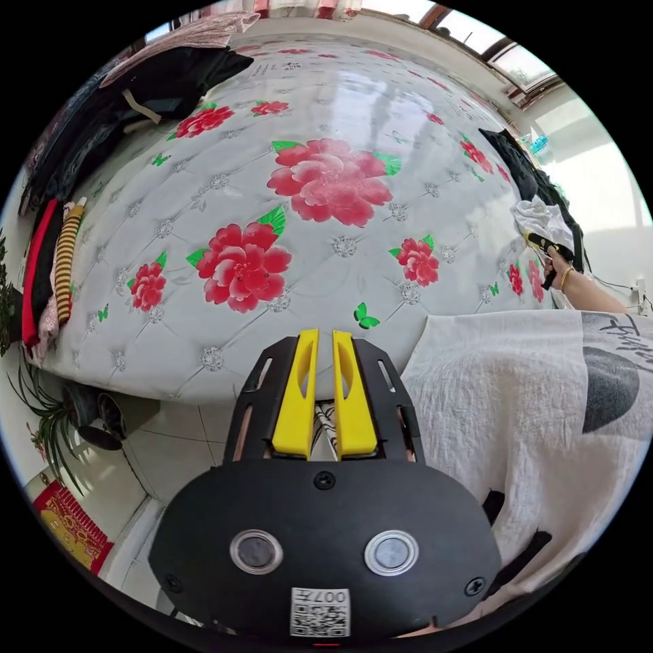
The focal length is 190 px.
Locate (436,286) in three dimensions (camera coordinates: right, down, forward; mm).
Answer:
(173, -74, 273)

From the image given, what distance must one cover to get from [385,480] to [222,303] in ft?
0.83

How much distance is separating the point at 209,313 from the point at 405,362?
0.28m

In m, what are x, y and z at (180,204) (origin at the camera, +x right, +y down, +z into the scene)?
(-0.240, -0.206, 0.211)

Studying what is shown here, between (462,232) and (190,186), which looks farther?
(462,232)

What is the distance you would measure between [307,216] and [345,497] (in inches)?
11.52

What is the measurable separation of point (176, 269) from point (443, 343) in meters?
0.42

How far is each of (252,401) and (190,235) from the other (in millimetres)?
283

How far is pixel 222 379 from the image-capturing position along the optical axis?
0.23m

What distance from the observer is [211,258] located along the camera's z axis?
22.5cm

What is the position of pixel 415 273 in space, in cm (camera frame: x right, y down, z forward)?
(13.3, -9.0, 26.8)

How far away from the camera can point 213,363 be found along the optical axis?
22.4cm

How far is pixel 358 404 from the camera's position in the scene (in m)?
0.08

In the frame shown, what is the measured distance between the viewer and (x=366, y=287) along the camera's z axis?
25.5 centimetres

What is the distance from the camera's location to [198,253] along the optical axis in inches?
8.71

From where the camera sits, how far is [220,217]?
0.22 m

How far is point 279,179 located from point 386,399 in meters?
0.32

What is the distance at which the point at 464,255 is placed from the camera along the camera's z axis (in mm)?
286

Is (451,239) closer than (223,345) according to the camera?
No

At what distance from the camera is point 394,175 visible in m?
0.26
